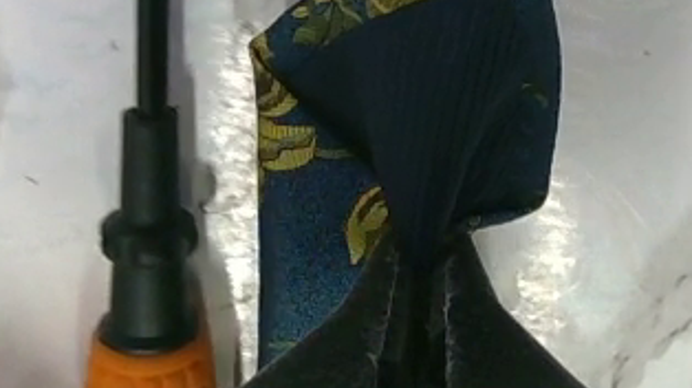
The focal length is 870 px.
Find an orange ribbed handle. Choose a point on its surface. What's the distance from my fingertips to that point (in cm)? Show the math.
Where the fingertips would meet: pixel (435, 254), depth ≈ 14.9 cm
Orange ribbed handle: pixel (181, 375), depth ≈ 15.6 cm
Forward = object depth - fingertip depth = 15.6 - 14.9 = 0.7 cm
Right of the fingertips ≈ -4.6 cm
Down from the fingertips ≈ 2.3 cm
Distance = √(forward² + right² + down²) = √(0.7² + (-4.6)² + 2.3²) = 5.2 cm
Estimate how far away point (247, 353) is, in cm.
17.7
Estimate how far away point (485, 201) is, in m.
0.13
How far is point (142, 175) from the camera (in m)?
0.15
